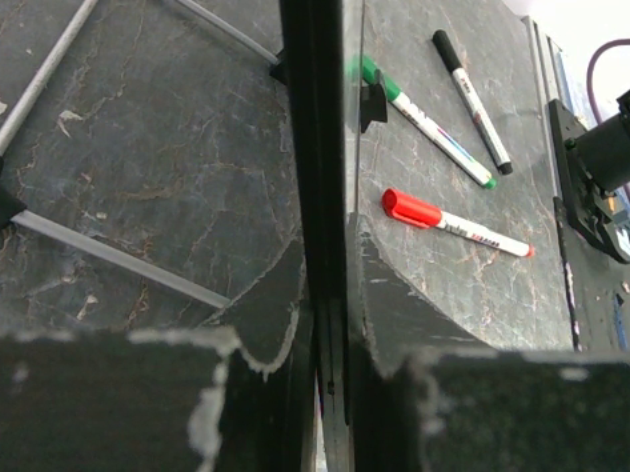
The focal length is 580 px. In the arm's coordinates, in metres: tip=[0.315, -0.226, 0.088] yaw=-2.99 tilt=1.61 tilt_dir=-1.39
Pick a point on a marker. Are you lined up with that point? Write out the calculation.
Marker: at (494, 144)
Going straight down, the gripper lands at: (333, 225)
Error right in the picture ≈ 0.229 m
Error up in the picture ≈ 0.229 m
Picture right, in the arm's axes = (cos(yaw), sin(yaw)) = (cos(-2.99), sin(-2.99)) = (-0.989, -0.151)
Picture up, in the arm's axes = (-sin(yaw), cos(yaw)) = (0.151, -0.989)
Move = error right × picture right + error up × picture up = 0.229 × (-0.989, -0.151) + 0.229 × (0.151, -0.989) = (-0.192, -0.261) m
New position = tip + move = (0.315, -0.226) + (-0.192, -0.261) = (0.123, -0.487) m
Length of the move = √((-0.192)² + (-0.261)²) = 0.324 m
Lined up (within 0.02 m)? 0.324 ≥ 0.02, so no
